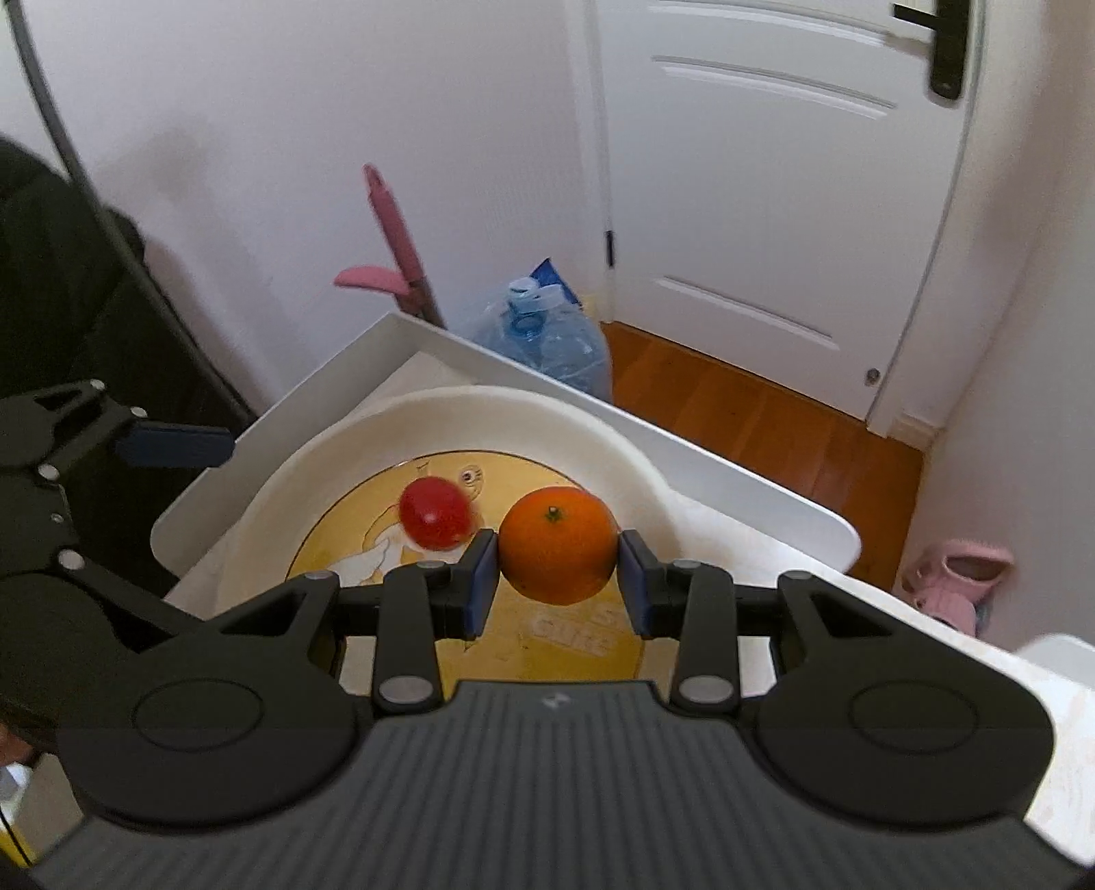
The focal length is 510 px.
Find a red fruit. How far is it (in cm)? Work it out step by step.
Pixel: (435, 508)
Endpoints: (416, 480), (455, 546)
Apparent span = √((455 - 416)² + (546 - 480)²) = 77 px
Real span ≈ 3.2 cm
Distance = focal length × real span / apparent span = 510 × 3.2 / 77 = 21.2 cm
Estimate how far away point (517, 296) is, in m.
0.798
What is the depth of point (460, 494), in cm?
21.1
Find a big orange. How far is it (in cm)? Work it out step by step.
Pixel: (556, 539)
Endpoints: (498, 545), (616, 545)
Apparent span = 616 - 498 = 118 px
Real span ≈ 3.1 cm
Distance = focal length × real span / apparent span = 510 × 3.1 / 118 = 13.4 cm
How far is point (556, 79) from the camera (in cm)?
90.9
